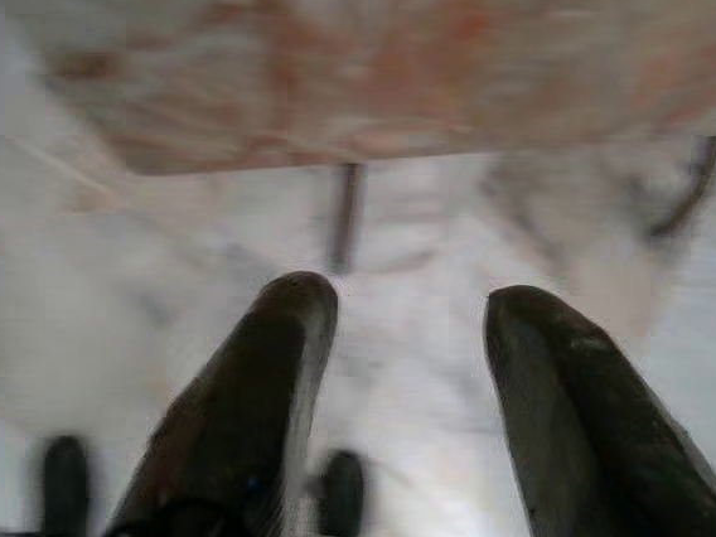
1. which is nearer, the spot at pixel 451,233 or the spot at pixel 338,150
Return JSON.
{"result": "spot at pixel 338,150"}
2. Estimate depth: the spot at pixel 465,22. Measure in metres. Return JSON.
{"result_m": 0.325}
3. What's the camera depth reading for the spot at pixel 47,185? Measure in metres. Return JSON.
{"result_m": 0.833}
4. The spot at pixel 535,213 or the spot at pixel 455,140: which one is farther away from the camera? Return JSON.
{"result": "spot at pixel 535,213"}
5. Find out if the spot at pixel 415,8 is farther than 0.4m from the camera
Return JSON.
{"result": false}
